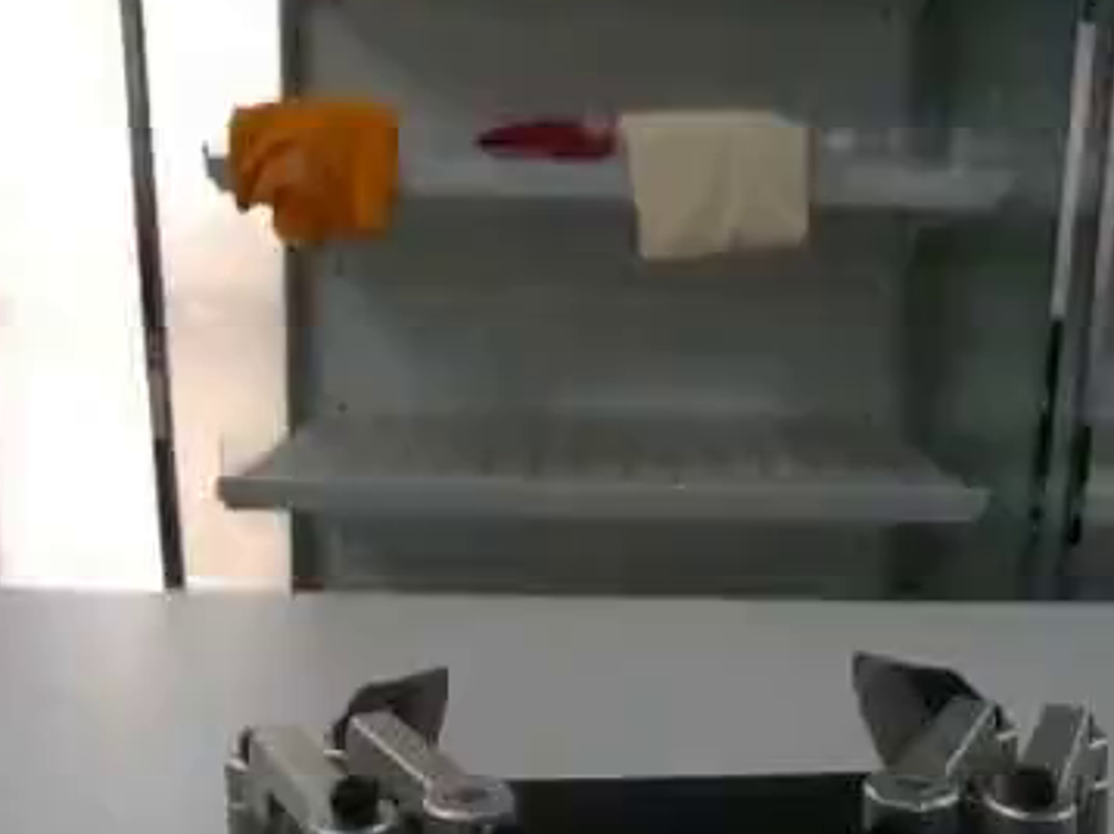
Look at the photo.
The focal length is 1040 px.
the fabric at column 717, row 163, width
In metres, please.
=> 0.193 m
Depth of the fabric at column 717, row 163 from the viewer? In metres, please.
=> 1.138 m
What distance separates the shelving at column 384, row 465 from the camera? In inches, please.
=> 49.9 in
